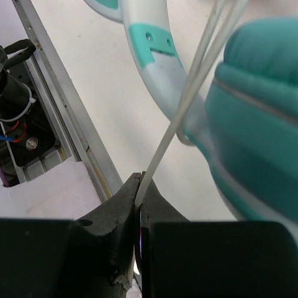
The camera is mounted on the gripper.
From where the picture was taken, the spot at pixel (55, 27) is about 43.0 cm away.
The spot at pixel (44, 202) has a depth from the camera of 33.0 cm.
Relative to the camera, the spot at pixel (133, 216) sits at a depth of 8.7 cm.
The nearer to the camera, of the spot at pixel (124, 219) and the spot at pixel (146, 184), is the spot at pixel (124, 219).
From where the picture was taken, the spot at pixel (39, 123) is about 36.4 cm away.
